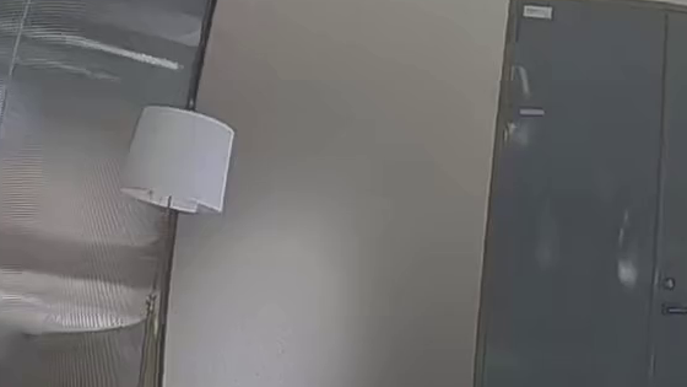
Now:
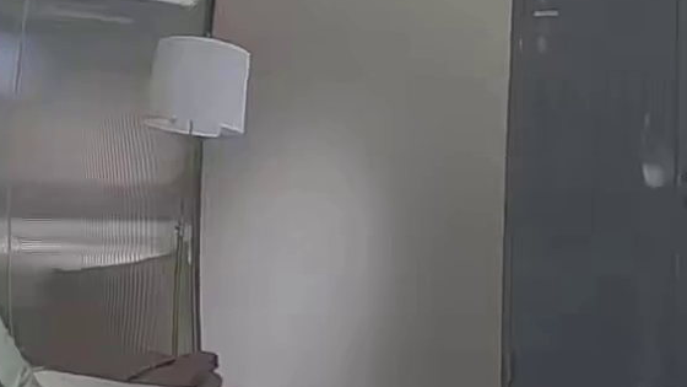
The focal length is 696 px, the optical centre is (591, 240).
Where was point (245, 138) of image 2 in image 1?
[222, 216]
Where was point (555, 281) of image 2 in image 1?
[526, 382]
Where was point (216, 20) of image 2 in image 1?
[201, 89]
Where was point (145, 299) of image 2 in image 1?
[110, 370]
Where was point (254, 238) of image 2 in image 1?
[222, 316]
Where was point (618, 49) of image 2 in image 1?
[601, 151]
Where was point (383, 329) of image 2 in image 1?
out of view
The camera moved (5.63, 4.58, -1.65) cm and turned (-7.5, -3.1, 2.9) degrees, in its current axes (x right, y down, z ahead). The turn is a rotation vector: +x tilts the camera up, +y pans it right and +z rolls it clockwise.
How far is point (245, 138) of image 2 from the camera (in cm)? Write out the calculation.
Match in image 1: (222, 216)
Lens distortion: too large to triangulate
Estimated depth ~ 280.6 cm
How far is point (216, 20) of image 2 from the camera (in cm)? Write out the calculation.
Match in image 1: (201, 89)
Lens distortion: too large to triangulate
Estimated depth ~ 279.3 cm
